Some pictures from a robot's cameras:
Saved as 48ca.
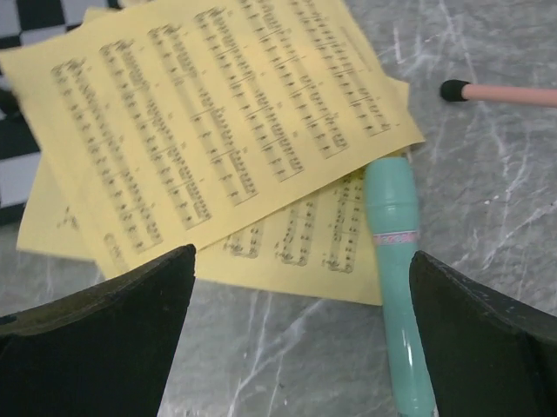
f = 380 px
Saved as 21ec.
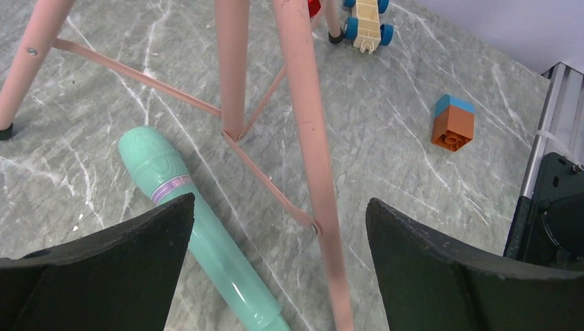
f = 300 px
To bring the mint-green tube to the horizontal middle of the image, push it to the right.
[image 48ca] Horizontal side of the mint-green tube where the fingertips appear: left
